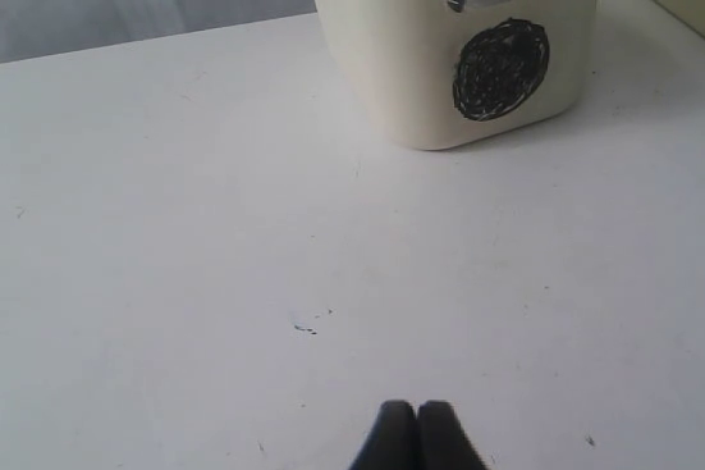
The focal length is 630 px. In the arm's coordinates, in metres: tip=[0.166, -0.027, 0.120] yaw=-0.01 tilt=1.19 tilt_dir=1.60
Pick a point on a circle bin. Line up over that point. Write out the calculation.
Circle bin: pixel (499, 65)
Where the gripper would land: below the image
Gap right in the image ≈ 0.048 m
Gap up in the image ≈ 0.301 m
Image right, in the arm's axes = (cos(yaw), sin(yaw)) = (cos(-0.01), sin(-0.01)) = (1.000, -0.010)
Image up, in the arm's axes = (-sin(yaw), cos(yaw)) = (0.010, 1.000)
Move = gap right × image right + gap up × image up = 0.048 × (1.000, -0.010) + 0.301 × (0.010, 1.000) = (0.051, 0.301) m
Target = tip + move = (0.166, -0.027) + (0.051, 0.301) = (0.217, 0.274) m
Distance to move = √(0.051² + 0.301²) = 0.305 m
Already lined up (within 0.02 m)? 0.305 ≥ 0.02, so no
